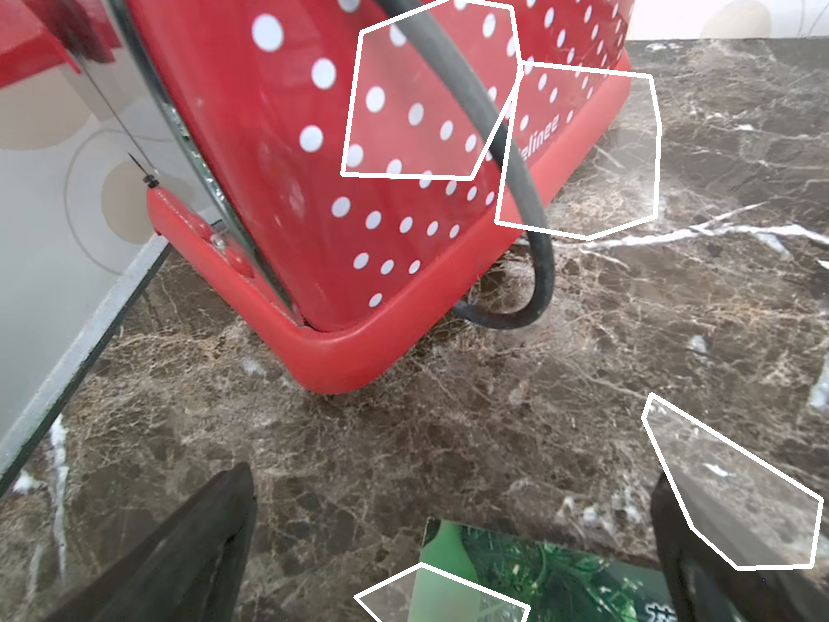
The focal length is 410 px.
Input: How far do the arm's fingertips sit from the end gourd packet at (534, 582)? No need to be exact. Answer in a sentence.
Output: It's 7 cm.
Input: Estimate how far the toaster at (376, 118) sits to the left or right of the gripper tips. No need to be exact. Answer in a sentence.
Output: My estimate is 2 cm to the left.
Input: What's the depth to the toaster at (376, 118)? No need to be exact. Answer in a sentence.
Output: I'd estimate 11 cm.
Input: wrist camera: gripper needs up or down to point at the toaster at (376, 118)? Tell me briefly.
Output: Needs to go up.
